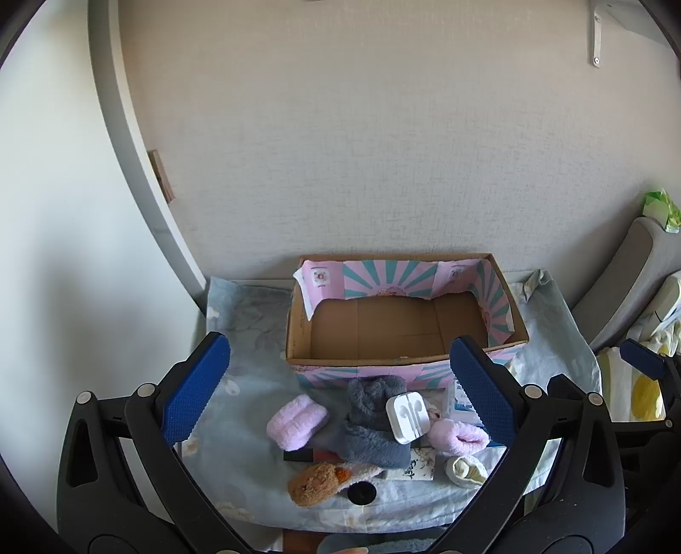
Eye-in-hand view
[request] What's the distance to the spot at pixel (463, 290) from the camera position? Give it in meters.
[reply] 0.452 m
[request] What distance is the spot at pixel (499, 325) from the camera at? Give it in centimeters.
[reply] 35.7 cm
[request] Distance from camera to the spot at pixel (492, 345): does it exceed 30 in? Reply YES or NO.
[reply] NO
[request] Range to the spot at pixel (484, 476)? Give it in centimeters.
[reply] 21.6 cm
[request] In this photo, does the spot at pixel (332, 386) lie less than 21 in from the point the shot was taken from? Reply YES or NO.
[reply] YES
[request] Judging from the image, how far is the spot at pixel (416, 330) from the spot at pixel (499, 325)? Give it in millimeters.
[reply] 139 mm
